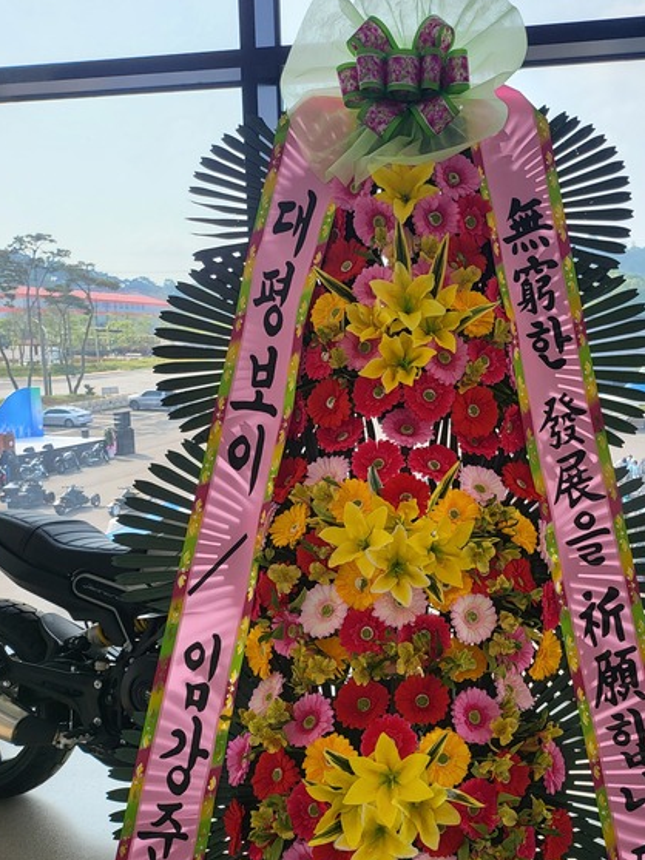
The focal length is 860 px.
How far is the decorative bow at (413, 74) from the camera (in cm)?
185.0
